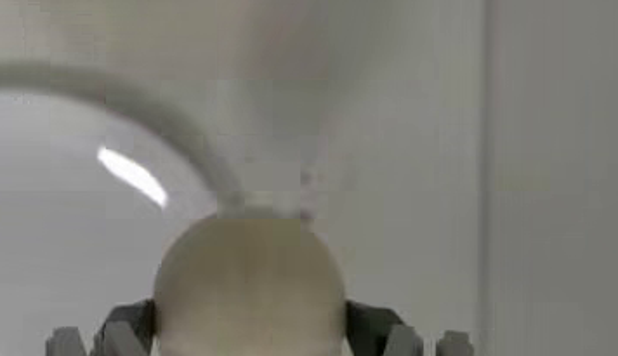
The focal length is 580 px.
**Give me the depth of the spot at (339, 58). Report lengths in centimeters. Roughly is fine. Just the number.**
43

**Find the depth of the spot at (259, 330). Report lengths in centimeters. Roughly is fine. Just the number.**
21

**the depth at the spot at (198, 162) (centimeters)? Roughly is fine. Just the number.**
39

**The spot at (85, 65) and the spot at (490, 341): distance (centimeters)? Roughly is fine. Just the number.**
36

